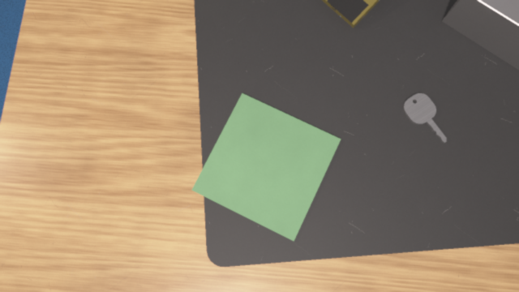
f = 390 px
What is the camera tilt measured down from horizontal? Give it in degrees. 79°.
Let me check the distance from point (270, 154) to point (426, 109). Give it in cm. 15.5 cm.
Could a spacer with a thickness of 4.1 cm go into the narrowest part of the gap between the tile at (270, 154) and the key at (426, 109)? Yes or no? Yes.
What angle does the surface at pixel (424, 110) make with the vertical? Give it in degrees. 90°.
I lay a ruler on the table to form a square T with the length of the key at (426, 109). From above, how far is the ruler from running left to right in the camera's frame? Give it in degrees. 28°.
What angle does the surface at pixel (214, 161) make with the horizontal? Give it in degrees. 0°.
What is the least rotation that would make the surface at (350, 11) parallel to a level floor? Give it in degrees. 14°.
